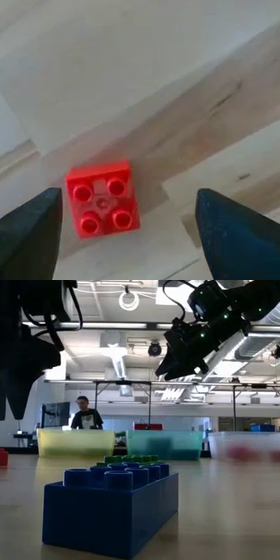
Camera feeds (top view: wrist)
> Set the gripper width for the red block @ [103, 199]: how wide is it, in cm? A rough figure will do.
3 centimeters
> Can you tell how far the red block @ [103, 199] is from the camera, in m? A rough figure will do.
0.16 meters
